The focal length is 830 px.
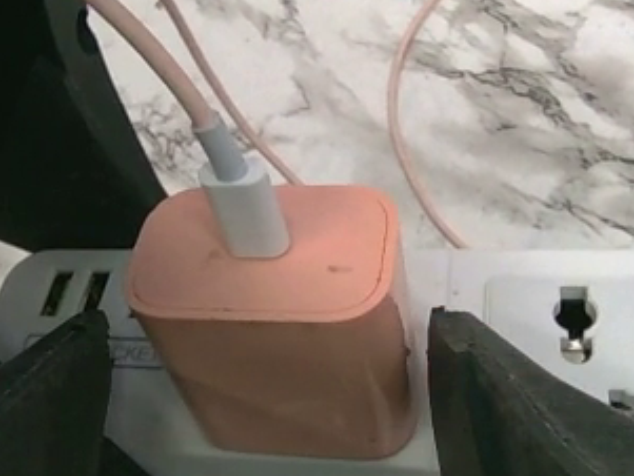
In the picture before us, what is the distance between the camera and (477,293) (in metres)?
0.17

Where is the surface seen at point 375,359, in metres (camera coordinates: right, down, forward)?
(0.009, 0.018, 0.125)

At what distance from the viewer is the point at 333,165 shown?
1.144 feet

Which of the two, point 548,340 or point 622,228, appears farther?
point 622,228

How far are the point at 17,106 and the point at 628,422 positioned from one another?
12.4 centimetres

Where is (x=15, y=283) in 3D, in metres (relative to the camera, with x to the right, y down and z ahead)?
(-0.070, 0.011, 0.192)

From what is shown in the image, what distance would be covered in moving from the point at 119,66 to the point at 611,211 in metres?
0.23

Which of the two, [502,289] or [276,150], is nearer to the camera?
[502,289]

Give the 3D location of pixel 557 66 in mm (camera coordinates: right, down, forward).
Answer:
(100, -72, 344)

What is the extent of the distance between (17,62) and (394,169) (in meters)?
0.21

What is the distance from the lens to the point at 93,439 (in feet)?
0.47

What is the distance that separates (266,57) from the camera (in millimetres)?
369

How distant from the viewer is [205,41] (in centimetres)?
37.6

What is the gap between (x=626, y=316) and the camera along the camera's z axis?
0.507ft

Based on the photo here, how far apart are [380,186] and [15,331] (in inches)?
7.49

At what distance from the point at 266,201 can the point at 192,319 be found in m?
0.02

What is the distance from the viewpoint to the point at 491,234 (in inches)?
12.95

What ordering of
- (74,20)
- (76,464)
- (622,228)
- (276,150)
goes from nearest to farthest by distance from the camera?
(76,464) < (74,20) < (622,228) < (276,150)

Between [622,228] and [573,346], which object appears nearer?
[573,346]

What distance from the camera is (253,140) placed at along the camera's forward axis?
1.171 ft

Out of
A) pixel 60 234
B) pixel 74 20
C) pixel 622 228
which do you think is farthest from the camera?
pixel 622 228

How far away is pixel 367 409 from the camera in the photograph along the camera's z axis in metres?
0.14

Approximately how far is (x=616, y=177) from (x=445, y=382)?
218mm
